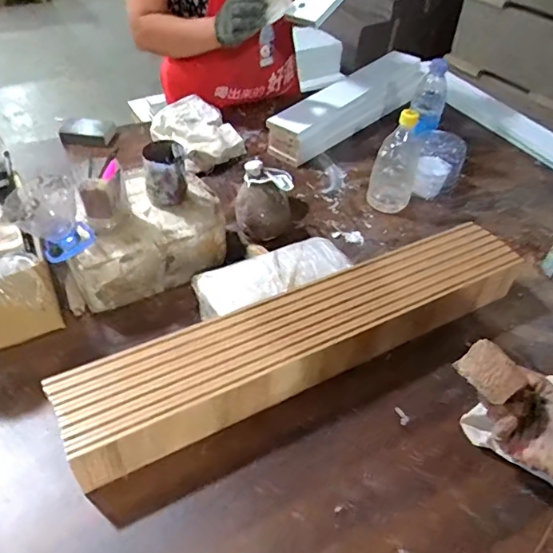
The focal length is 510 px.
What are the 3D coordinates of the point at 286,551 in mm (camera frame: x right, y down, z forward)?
(10, 282, 521)

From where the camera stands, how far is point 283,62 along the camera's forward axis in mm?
1218

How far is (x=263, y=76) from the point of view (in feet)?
3.976

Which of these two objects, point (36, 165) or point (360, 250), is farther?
point (36, 165)

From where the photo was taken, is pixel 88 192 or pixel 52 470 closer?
pixel 52 470

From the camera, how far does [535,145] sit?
3.566 feet

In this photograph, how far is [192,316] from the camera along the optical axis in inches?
29.39

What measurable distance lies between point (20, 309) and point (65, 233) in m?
0.117

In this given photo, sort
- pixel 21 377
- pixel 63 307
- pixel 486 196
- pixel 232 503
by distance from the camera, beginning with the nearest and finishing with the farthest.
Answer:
pixel 232 503 < pixel 21 377 < pixel 63 307 < pixel 486 196

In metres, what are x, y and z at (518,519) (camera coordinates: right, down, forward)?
(0.259, 0.260, 0.546)

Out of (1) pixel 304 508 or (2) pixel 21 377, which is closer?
(1) pixel 304 508

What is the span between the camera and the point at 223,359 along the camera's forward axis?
1.953 feet

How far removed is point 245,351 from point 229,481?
0.476 feet

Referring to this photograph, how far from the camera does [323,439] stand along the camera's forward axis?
603mm

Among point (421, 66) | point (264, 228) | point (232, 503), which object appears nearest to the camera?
point (232, 503)

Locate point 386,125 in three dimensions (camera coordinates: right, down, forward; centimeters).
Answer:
(24.0, -33.1, 111.5)

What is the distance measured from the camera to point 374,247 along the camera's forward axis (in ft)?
2.821

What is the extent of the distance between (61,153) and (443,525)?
3.090 feet

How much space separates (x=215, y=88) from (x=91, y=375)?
0.812m

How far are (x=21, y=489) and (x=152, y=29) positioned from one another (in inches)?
36.83

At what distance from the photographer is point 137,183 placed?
2.594 feet

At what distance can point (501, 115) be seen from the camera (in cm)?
115.3

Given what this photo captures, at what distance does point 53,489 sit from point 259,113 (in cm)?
92.3
